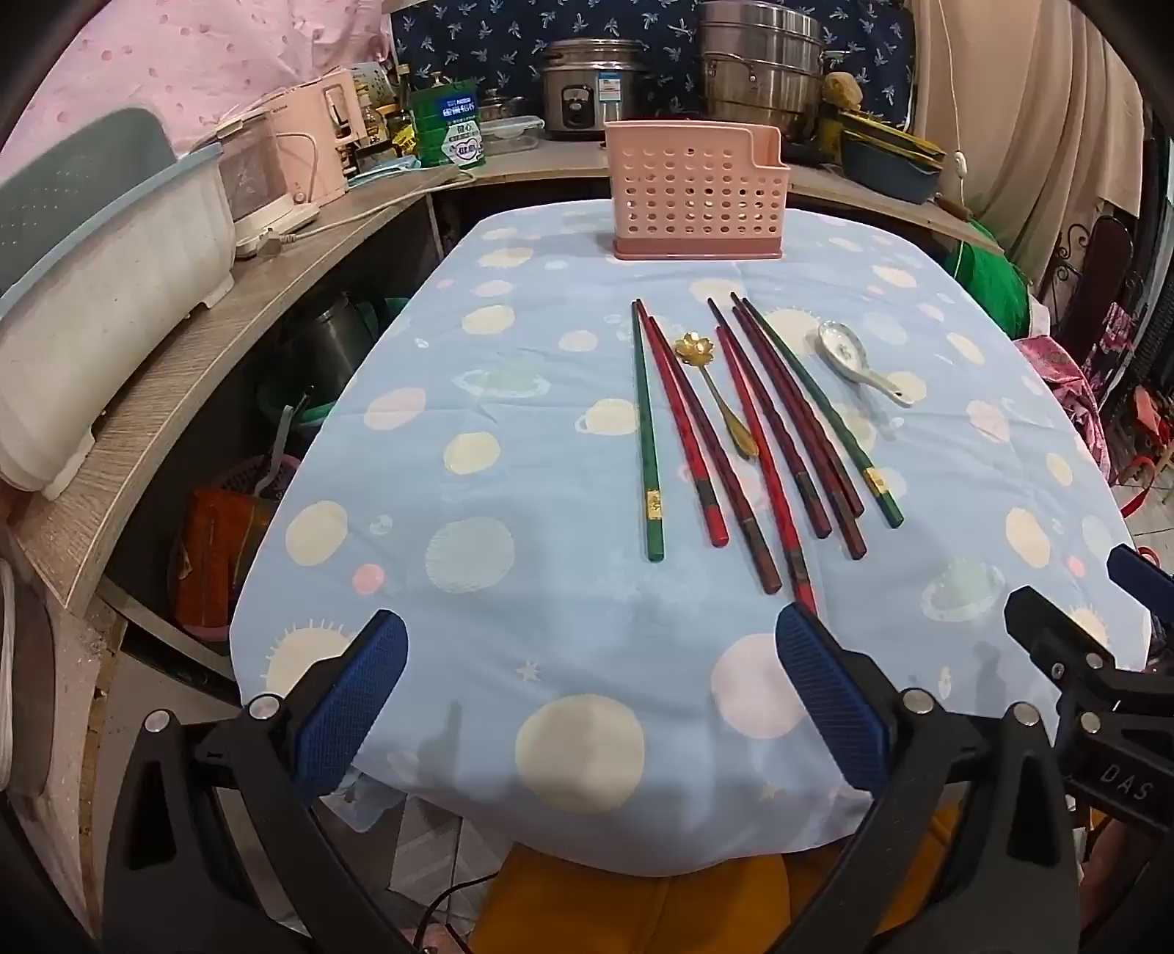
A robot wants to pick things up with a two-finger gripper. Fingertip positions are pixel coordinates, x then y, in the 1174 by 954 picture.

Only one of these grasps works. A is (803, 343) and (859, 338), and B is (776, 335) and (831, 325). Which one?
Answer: A

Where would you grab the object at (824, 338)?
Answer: [[813, 354], [874, 352]]

